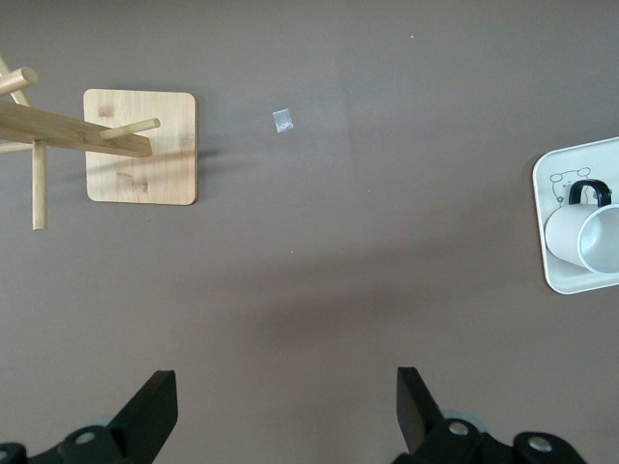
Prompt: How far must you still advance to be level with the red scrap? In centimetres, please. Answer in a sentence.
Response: I can't find the red scrap in this picture.

